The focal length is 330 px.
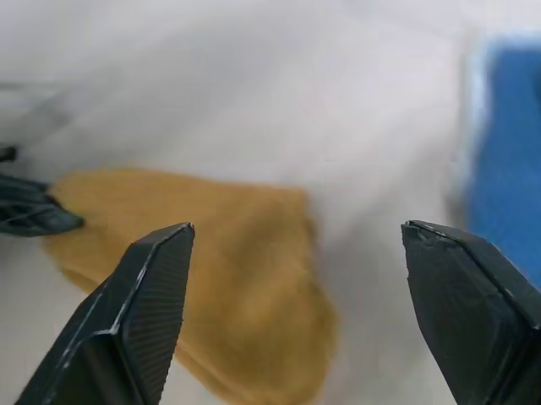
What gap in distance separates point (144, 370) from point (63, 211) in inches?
6.03

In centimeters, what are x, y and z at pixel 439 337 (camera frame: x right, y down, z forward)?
(4.0, 3.2, 7.7)

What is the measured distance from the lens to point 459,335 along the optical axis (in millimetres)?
69

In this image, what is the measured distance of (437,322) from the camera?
7.8 centimetres

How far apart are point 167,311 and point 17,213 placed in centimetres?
15.3

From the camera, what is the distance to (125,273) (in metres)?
0.067

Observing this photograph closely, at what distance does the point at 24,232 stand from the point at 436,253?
0.199m

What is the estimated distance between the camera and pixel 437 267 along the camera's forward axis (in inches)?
3.11

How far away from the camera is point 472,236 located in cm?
7.7

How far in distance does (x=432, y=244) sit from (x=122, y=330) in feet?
0.235

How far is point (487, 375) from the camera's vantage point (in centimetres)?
6.2

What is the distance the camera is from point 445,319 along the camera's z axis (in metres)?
0.074

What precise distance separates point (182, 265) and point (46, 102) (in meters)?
0.264

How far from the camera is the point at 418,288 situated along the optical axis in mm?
90

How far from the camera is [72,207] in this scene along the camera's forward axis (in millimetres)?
190

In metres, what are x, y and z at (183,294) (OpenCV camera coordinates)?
(-0.023, 0.026, 0.092)

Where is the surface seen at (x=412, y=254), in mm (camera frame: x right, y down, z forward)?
(42, 15, 95)

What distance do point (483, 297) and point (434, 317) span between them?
0.063 feet

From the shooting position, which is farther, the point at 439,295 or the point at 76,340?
the point at 439,295
